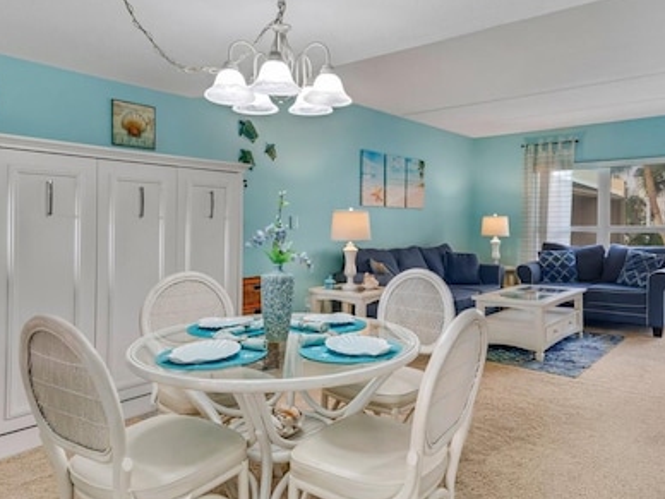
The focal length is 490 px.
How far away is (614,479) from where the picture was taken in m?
2.20

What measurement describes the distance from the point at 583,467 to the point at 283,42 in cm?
239

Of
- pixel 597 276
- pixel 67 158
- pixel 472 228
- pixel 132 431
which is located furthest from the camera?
pixel 472 228

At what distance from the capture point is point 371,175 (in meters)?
5.54

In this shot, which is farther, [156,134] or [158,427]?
[156,134]

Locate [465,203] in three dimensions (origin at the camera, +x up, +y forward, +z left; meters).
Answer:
(0.70, 7.21, -2.00)

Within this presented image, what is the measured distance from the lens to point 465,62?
3.75 m

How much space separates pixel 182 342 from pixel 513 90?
3.83 m

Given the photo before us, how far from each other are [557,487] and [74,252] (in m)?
2.70

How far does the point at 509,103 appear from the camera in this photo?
5026 millimetres

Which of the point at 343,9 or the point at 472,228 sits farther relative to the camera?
the point at 472,228

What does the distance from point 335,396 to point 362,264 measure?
2.84 meters

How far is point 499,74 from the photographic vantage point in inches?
158

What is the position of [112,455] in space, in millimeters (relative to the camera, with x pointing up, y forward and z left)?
(-535, 1350, 569)

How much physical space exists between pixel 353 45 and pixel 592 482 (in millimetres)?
2427

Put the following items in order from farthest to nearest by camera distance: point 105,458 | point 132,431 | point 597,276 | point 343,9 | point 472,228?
point 472,228 → point 597,276 → point 343,9 → point 132,431 → point 105,458

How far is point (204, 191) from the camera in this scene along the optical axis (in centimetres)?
332

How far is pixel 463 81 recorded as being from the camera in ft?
14.0

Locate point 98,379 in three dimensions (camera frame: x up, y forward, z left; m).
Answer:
(-0.33, 1.30, 0.59)

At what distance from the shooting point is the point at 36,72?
10.4 ft

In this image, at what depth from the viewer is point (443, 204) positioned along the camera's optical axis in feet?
22.2

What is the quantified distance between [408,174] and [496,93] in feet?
5.63

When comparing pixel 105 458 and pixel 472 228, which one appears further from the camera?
pixel 472 228
